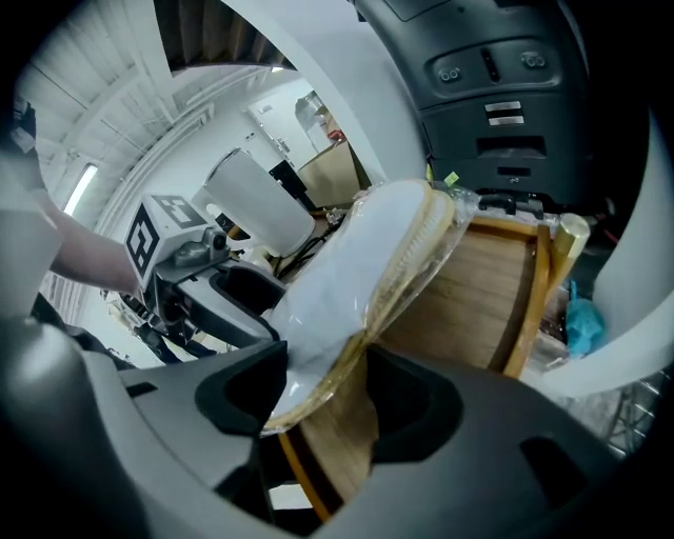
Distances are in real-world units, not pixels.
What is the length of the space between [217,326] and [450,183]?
73.3 cm

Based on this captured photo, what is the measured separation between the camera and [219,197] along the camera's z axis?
0.275 meters

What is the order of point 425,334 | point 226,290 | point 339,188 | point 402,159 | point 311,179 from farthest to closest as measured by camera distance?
point 311,179, point 339,188, point 402,159, point 226,290, point 425,334

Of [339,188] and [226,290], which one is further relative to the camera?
[339,188]

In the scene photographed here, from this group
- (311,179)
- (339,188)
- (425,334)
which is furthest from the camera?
(311,179)

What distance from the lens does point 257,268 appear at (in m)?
0.200

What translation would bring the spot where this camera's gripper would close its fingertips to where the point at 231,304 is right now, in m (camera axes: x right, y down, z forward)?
(-0.077, -0.023, 0.015)

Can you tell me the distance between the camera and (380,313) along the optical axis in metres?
0.085

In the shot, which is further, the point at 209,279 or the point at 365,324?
the point at 209,279

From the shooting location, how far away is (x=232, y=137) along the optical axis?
204.2cm

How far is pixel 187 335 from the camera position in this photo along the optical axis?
0.139 meters

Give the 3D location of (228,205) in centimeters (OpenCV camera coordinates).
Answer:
(-21.7, -13.6, 29.3)

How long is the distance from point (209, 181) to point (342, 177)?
0.564 meters

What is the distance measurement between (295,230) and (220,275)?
0.811 ft

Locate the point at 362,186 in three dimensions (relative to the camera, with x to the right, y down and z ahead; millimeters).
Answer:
(141, -353, 628)

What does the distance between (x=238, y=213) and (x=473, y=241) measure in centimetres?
39.9

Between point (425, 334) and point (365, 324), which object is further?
point (425, 334)

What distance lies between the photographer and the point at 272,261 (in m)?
0.422

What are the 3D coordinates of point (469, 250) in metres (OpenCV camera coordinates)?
(0.135, -0.019, 0.125)

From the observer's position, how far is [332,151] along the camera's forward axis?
60.9 centimetres

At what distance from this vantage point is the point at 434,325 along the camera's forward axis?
0.366 ft

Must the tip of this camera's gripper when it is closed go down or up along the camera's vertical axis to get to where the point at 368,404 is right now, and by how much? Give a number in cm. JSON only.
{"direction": "down", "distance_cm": 5.6}

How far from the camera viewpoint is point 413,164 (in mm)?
603

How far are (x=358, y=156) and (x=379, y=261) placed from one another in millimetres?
631

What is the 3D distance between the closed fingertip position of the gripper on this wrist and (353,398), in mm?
63

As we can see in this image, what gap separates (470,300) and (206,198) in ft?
1.457

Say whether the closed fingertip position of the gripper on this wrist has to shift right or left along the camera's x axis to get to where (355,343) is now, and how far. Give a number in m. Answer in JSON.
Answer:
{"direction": "right", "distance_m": 0.021}
